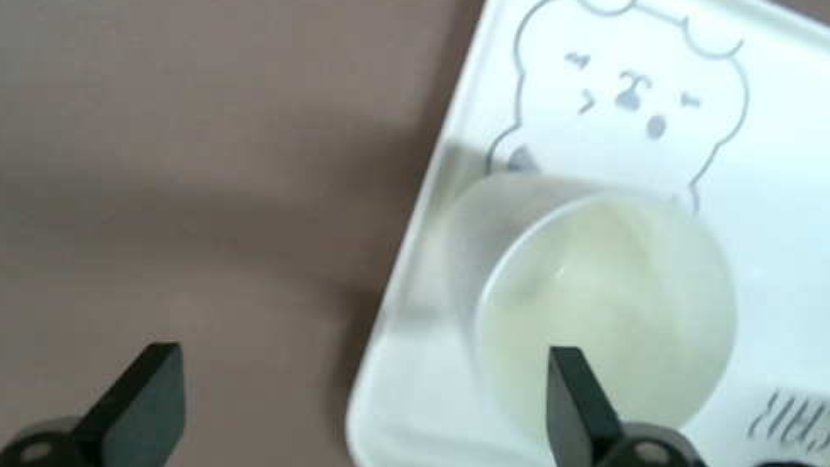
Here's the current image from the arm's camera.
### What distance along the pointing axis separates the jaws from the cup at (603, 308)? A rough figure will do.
Roughly 9 cm.

